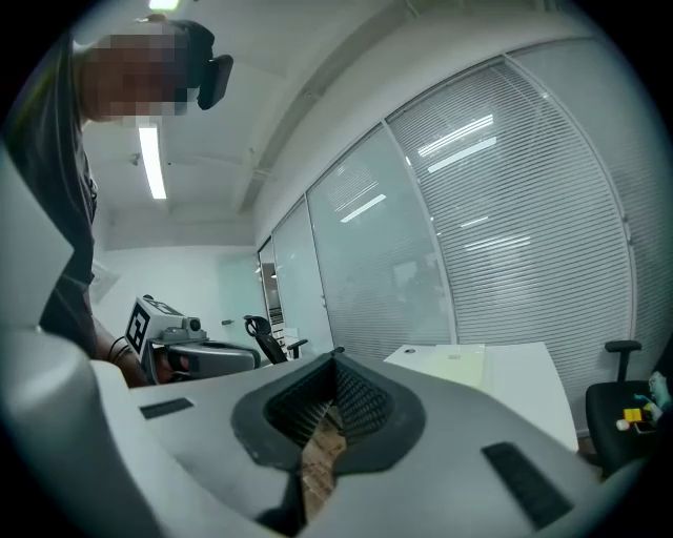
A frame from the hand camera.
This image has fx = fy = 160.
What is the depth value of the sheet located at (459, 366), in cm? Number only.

49.5

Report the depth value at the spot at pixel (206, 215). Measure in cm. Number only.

255.9

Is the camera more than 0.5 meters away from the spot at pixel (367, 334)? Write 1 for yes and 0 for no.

1

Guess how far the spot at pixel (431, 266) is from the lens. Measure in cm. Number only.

81.0

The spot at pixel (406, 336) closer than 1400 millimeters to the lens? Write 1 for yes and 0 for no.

1

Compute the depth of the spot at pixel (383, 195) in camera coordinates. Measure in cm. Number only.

99.8

